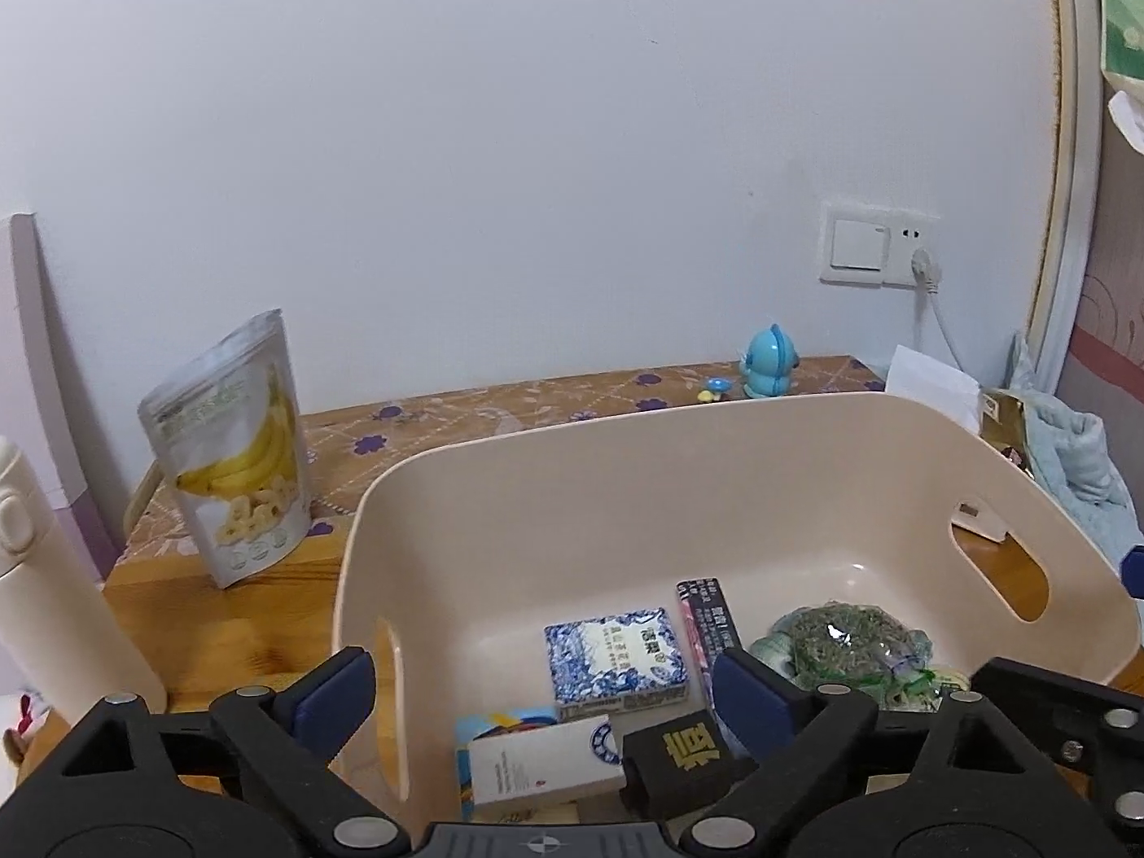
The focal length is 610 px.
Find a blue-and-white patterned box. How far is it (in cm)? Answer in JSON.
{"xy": [616, 667], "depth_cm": 28.0}
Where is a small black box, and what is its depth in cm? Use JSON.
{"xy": [676, 759], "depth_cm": 22.8}
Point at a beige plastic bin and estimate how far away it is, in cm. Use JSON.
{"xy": [709, 442], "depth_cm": 29.0}
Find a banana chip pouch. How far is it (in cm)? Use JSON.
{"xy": [229, 450], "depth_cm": 34.4}
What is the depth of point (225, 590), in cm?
37.6
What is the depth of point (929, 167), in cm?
49.4
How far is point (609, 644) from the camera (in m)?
0.29
